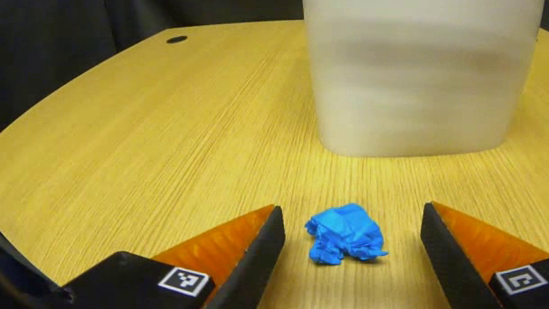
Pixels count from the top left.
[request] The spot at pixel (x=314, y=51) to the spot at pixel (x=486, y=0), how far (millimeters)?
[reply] 119 millimeters
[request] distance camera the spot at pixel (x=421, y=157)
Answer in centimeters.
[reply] 21.4 centimeters
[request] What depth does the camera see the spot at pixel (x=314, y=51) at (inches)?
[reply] 7.1 inches
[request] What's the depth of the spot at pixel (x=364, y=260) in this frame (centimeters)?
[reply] 16.1 centimeters
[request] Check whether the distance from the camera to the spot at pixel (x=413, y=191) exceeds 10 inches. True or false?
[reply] False
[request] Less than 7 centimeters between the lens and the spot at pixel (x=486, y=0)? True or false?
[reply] False
